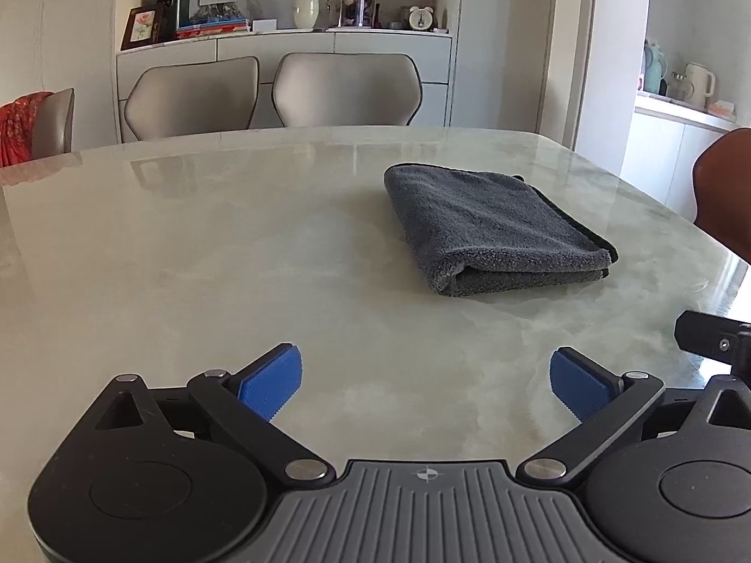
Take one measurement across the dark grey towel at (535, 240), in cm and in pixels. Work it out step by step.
Actual span ≈ 16.2 cm
Edge pixels: (403, 226), (616, 250)
Span in pixels = √((616 - 403)² + (250 - 226)²) = 214 px
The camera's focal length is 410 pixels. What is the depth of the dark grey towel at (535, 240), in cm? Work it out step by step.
Distance = focal length × actual span / span in pixels = 410 × 16.2 / 214 = 31.0 cm
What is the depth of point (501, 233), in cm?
29.1
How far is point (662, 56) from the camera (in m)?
1.773
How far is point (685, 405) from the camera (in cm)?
7.5
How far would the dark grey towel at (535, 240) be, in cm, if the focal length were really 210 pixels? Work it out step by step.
Distance = focal length × actual span / span in pixels = 210 × 16.2 / 214 = 15.9 cm
